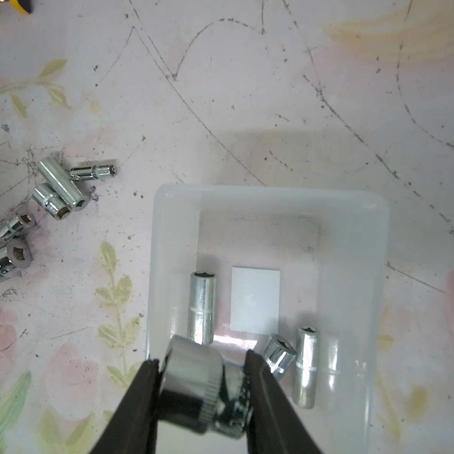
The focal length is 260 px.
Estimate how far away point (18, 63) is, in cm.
23.9
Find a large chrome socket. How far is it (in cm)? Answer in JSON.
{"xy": [202, 387], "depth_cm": 7.9}
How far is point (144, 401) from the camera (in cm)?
7.3
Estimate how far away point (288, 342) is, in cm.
18.9
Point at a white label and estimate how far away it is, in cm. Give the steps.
Location: (255, 299)
Endpoints: (254, 333), (256, 268)
Span in the image = √((256 − 254)² + (333 − 268)²) = 65 px
True span ≈ 4.6 cm
Depth = focal length × true span ÷ span in the image = 260 × 4.6 ÷ 65 = 18.4 cm
